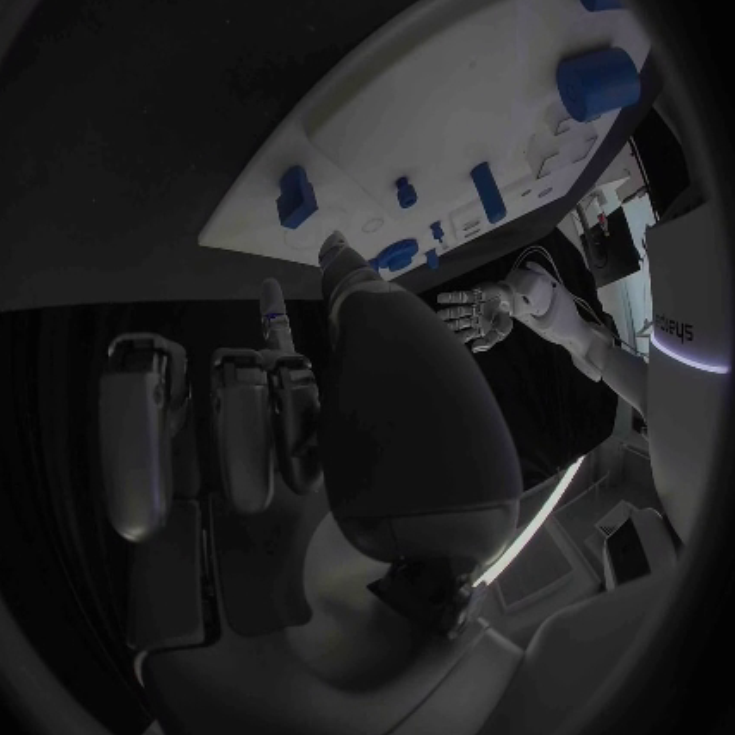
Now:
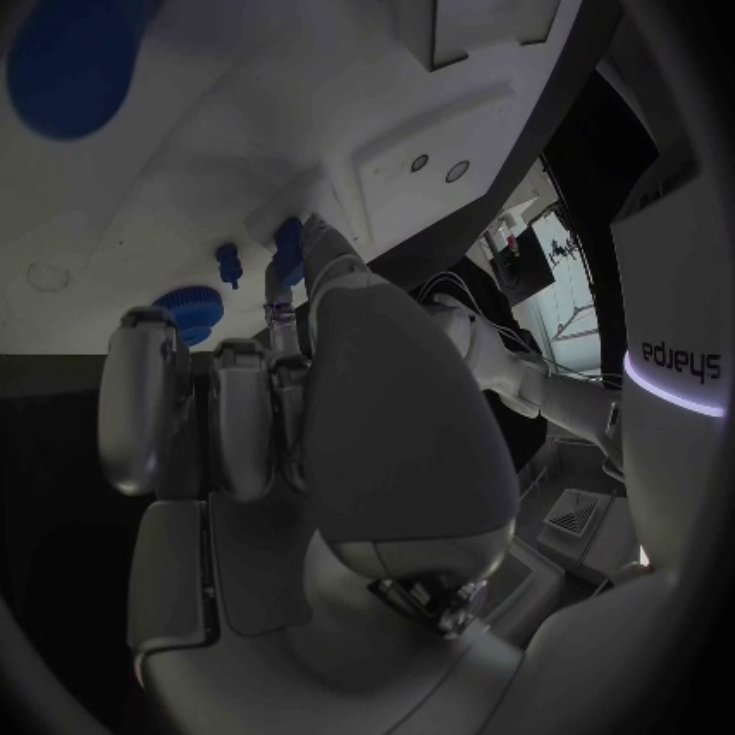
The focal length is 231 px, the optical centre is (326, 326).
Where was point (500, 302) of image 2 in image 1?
[586, 279]
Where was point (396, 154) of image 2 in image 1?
[516, 191]
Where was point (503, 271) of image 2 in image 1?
[593, 248]
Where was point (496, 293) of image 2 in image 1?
[583, 270]
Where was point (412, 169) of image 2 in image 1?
[521, 195]
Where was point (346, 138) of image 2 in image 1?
[498, 186]
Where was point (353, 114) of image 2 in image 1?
[503, 180]
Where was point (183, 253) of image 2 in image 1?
[421, 223]
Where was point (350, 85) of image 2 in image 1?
[505, 173]
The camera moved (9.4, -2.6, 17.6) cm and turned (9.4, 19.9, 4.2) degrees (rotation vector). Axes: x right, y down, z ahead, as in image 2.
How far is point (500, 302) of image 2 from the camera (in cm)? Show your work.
In image 1: (586, 279)
Lens distortion: too large to triangulate
Depth by eye ≈ 126.0 cm
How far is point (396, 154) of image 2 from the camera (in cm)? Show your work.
In image 1: (516, 191)
Lens distortion: too large to triangulate
Depth by eye ≈ 11.3 cm
